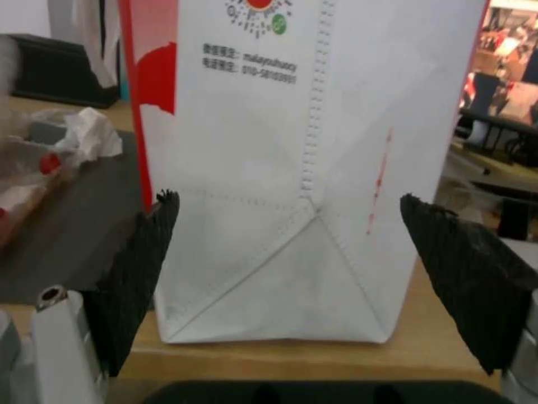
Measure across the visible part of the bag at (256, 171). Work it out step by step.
True size: about 21.5 cm
Opposite edges: (148, 171), (441, 171)
Apparent size = 441 - 148 = 293 px
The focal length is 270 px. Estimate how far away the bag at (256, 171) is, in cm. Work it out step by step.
Distance from the camera = focal length * true size / apparent size = 270 * 21.5 / 293 = 19.8 cm
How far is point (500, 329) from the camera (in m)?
0.080
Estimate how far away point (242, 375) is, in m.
0.217
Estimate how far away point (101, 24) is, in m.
0.245
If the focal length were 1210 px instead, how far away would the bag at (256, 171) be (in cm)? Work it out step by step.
Distance from the camera = focal length * true size / apparent size = 1210 * 21.5 / 293 = 88.8 cm
